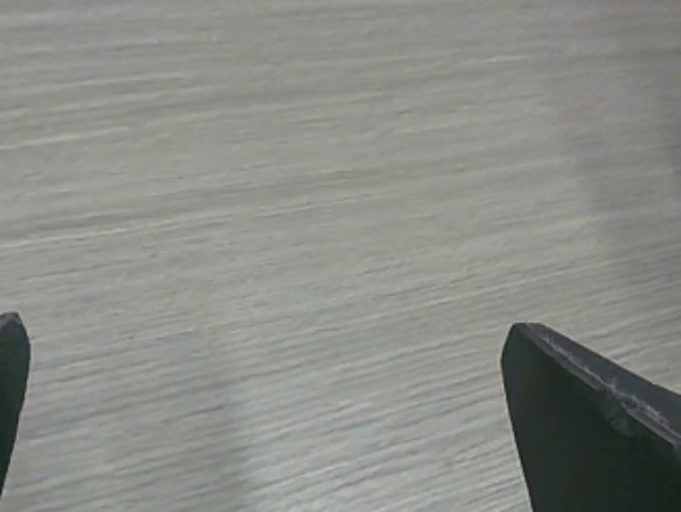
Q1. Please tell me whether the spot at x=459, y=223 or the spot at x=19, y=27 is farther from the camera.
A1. spot at x=459, y=223

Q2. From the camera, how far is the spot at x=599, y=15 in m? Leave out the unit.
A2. 0.415

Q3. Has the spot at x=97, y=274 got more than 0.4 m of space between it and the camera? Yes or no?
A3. No

